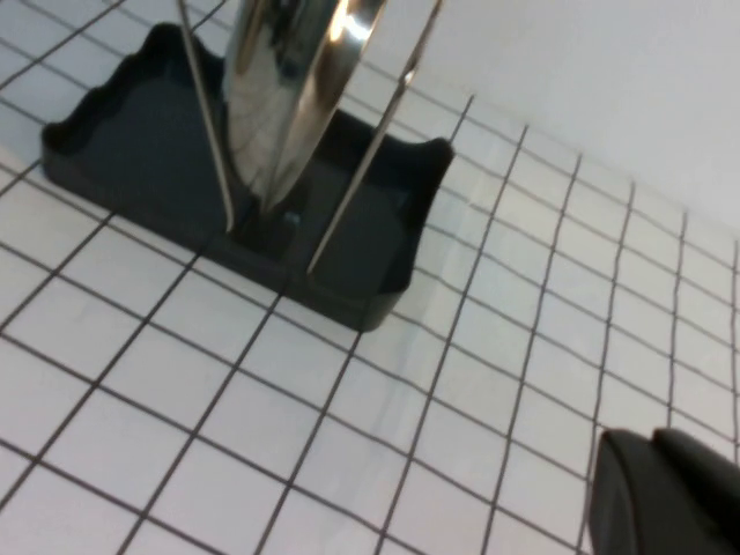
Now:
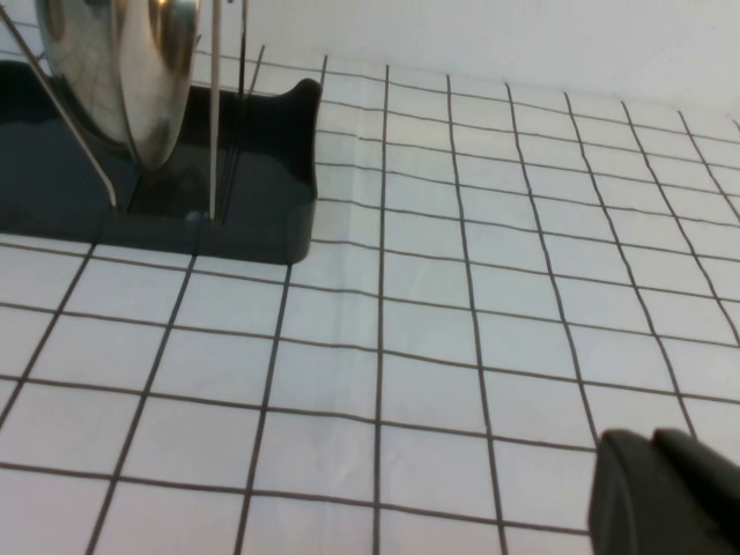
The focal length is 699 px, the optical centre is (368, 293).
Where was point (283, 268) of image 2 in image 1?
[354, 335]
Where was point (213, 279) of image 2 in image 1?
[288, 326]
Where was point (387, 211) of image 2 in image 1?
[468, 298]
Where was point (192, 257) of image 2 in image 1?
[277, 296]
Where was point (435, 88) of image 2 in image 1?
[562, 167]
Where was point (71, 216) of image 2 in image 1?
[182, 223]
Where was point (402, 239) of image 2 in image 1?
[471, 336]
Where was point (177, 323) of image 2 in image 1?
[243, 365]
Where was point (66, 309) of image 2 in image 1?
[153, 319]
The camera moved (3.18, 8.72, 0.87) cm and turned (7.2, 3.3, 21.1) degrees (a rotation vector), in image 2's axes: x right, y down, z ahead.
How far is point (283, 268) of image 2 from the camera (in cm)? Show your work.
Same point in image 1: (354, 335)
Lens distortion: small
Without the rotation = (354, 335) rotated by (-7.2, -3.3, -21.1) degrees = (347, 432)
Parallax in y = 432 - 268 = 164 px
Pixels from centre = 432 - 293 = 139 px
Depth = (focal length × move down - pixels from centre × move ahead) / parallax = (699 × 8.72 - 139 × 0.87) / 164 = (6095.28 - 120.93) / 164 = 5974.35 / 164 = 36.4 cm
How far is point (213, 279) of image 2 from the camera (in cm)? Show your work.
Same point in image 1: (288, 326)
Lens distortion: small
Without the rotation = (288, 326) rotated by (-7.2, -3.3, -21.1) degrees = (280, 449)
Parallax in y = 449 - 279 = 170 px
Pixels from centre = 449 - 293 = 156 px
Depth = (focal length × move down - pixels from centre × move ahead) / parallax = (699 × 8.72 - 156 × 0.87) / 170 = (6095.28 - 135.72) / 170 = 5959.56 / 170 = 35.1 cm
